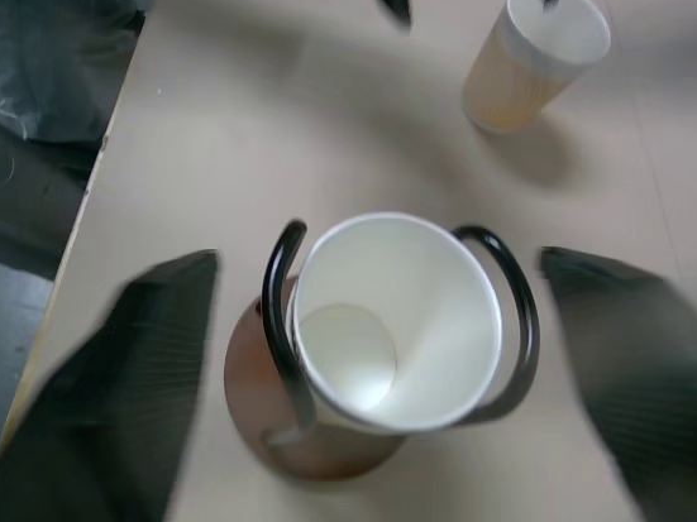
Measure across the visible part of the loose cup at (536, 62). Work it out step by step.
True size ≈ 6.2 cm
Edges: (487, 38), (573, 81)
Size in pixels = √((573 - 487)² + (81 - 38)²) = 96 px
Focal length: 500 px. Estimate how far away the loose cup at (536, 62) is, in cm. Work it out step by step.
Distance = focal length × true size / size in pixels = 500 × 6.2 / 96 = 32.3 cm
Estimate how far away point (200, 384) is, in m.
0.090
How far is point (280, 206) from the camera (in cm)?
30.1
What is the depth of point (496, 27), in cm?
32.3
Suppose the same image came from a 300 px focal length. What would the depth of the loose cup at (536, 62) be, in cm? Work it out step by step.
Distance = focal length × true size / size in pixels = 300 × 6.2 / 96 = 19.4 cm
